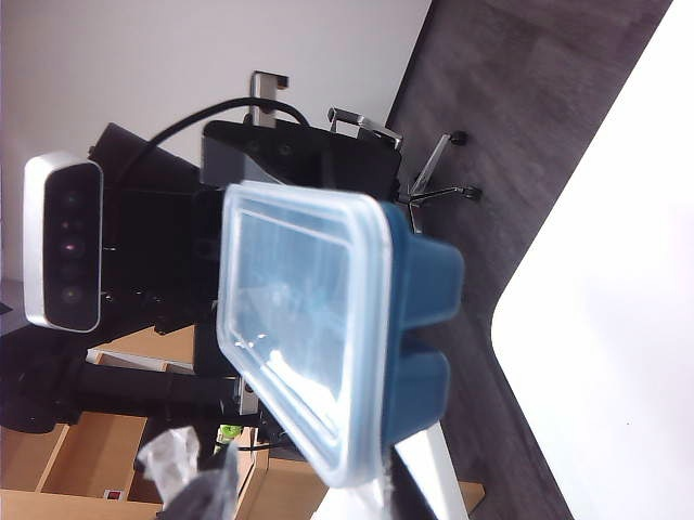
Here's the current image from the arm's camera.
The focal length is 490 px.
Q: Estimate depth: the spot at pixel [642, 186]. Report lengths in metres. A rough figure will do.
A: approximately 0.41m
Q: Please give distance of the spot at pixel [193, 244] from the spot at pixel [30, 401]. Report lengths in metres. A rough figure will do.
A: approximately 0.31m
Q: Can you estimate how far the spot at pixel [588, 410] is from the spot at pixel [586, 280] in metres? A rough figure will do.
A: approximately 0.11m
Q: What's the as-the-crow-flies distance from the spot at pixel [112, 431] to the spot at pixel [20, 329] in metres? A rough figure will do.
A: approximately 3.06m
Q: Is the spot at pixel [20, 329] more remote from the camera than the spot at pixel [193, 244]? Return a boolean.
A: true
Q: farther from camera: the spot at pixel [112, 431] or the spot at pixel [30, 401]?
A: the spot at pixel [112, 431]
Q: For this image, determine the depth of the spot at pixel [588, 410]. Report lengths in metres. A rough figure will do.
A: approximately 0.41m
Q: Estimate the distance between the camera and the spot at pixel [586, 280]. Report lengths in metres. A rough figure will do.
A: approximately 0.44m
